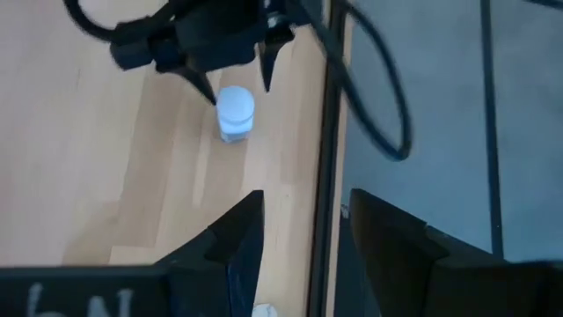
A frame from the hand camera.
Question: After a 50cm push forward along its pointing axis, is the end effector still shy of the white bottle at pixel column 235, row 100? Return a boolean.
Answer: false

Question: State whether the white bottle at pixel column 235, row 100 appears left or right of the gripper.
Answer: Left, no doubt.

